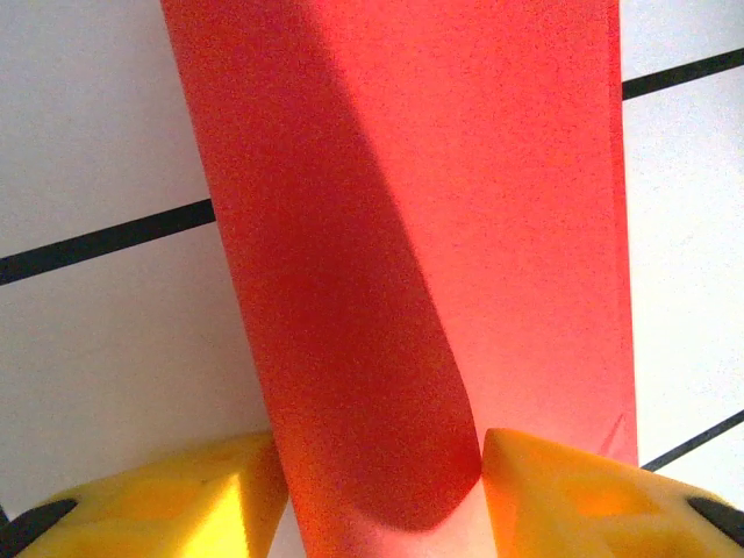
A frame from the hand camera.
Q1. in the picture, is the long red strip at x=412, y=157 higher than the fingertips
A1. yes

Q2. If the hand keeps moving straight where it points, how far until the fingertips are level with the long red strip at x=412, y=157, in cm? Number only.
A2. 1.6

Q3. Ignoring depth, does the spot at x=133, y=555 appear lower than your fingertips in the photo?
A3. yes

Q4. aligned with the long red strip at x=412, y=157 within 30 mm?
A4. no

